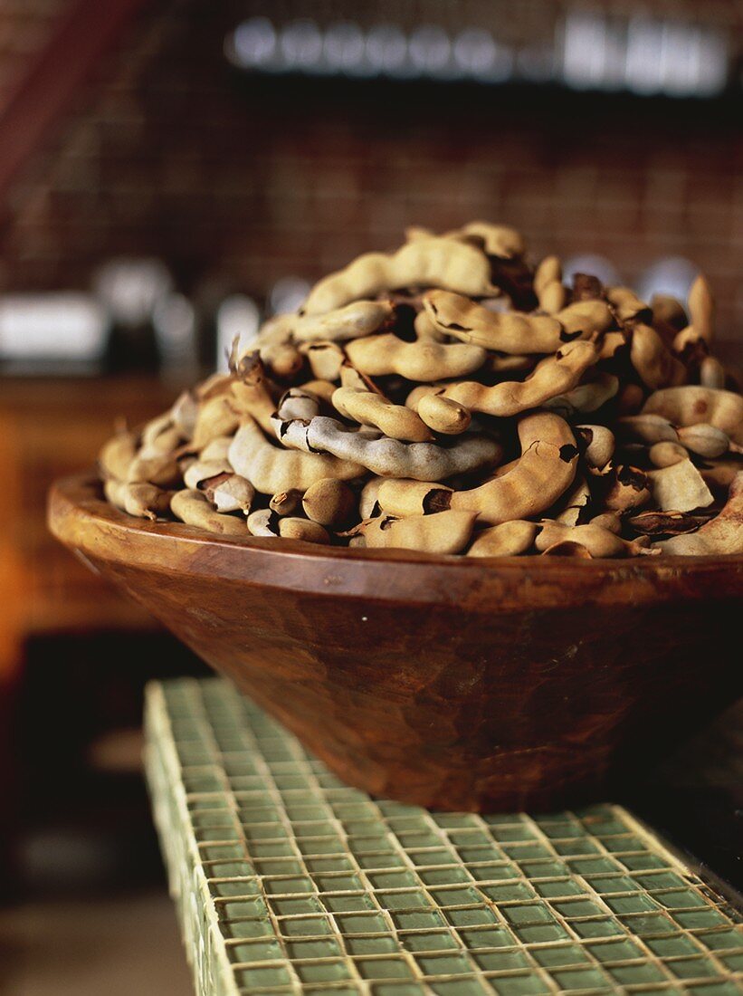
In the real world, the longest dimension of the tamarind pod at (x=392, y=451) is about 0.110m.
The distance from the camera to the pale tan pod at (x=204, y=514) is 0.833m.
